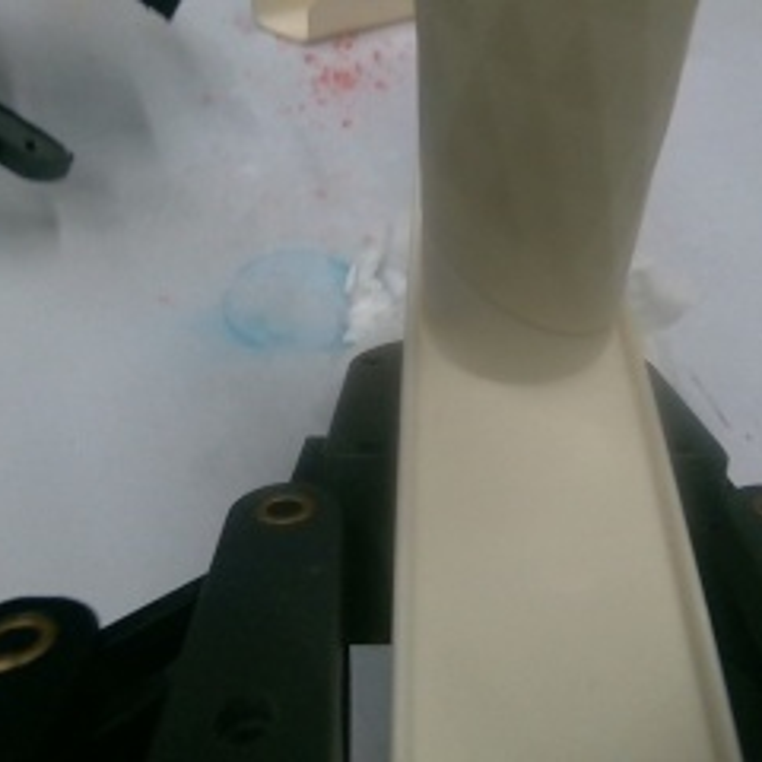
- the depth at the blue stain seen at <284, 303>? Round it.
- ~22 cm
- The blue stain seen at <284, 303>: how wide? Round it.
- ~4 cm
